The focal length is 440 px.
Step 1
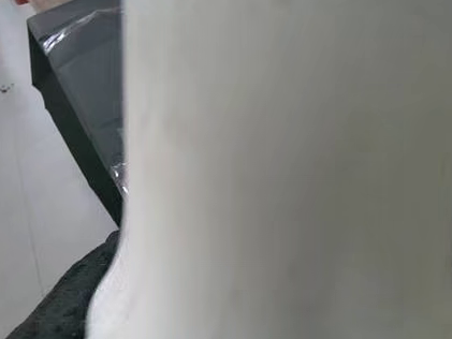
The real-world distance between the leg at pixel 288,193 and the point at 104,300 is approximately 3.3 centimeters.
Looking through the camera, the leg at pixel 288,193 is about 6.1 centimeters away.
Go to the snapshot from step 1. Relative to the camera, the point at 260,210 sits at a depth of 6.2 centimeters.
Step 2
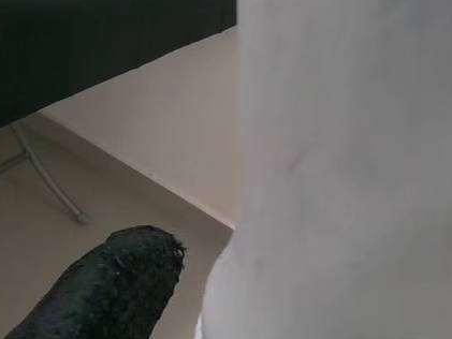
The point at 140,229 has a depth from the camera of 10.1 centimeters.
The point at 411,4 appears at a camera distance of 9.0 centimeters.
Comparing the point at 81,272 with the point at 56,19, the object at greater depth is the point at 56,19.
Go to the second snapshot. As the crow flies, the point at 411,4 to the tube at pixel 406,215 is 4.9 centimeters.
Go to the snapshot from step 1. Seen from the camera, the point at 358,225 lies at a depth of 6.1 centimeters.
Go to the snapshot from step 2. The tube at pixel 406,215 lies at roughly 6.6 centimeters from the camera.
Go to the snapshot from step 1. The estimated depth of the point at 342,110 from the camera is 6.0 centimeters.
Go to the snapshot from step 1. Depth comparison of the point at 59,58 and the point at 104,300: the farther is the point at 59,58.
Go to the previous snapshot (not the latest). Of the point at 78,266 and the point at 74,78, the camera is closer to the point at 78,266.
